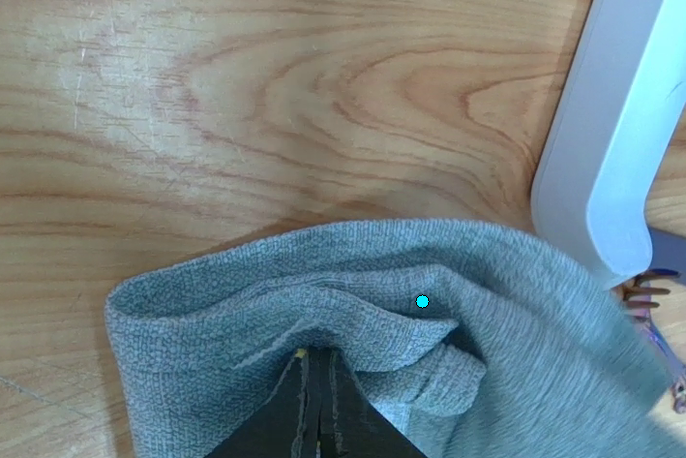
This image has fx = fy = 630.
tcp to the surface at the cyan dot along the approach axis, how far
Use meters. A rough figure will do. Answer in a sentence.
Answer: The surface at the cyan dot lies ahead of the gripper tips, along the gripper axis, by 0.01 meters.
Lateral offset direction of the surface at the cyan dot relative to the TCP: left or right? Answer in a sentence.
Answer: With the gripper as reference, the surface at the cyan dot sits to the right.
